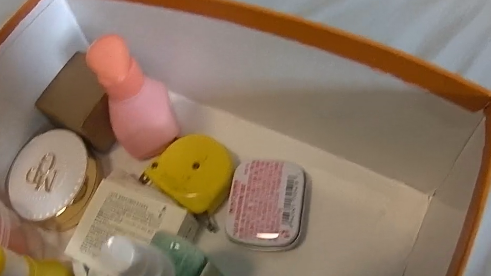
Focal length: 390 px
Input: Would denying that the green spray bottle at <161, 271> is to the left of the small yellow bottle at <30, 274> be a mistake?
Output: no
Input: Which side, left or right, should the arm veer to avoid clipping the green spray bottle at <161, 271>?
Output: right
